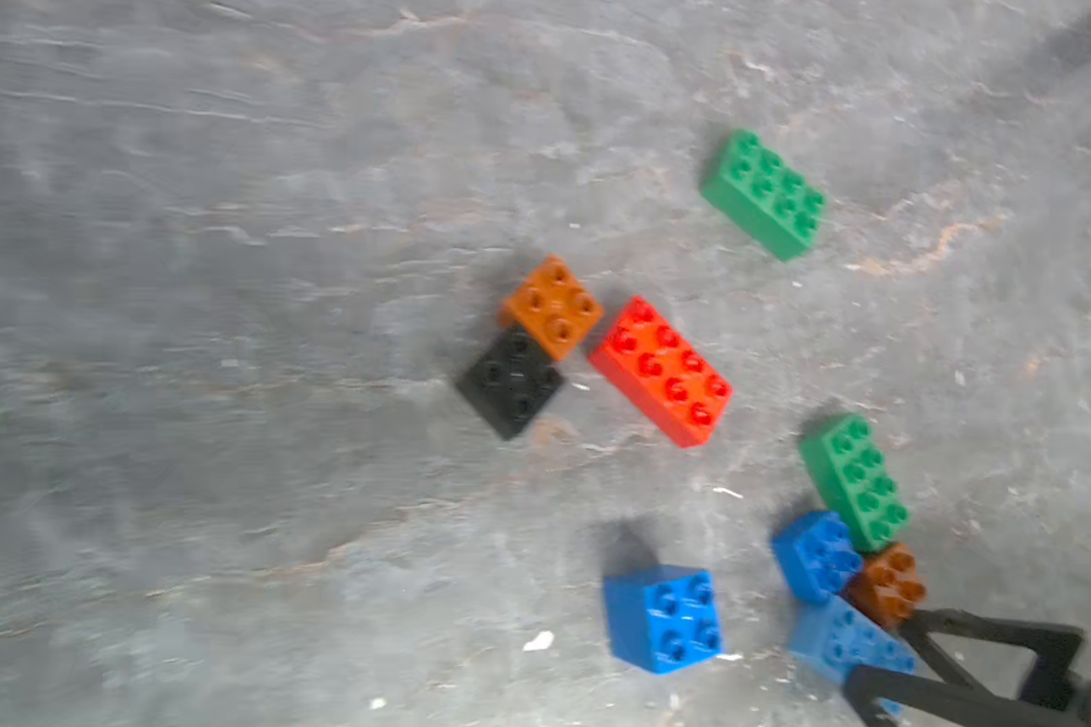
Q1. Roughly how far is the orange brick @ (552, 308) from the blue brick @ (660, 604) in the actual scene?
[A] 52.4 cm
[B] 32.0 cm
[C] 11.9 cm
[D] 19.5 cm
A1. [C]

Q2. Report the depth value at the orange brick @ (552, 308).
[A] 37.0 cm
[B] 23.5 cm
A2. [B]

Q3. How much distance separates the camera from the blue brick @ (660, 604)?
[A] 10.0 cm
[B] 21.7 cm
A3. [B]

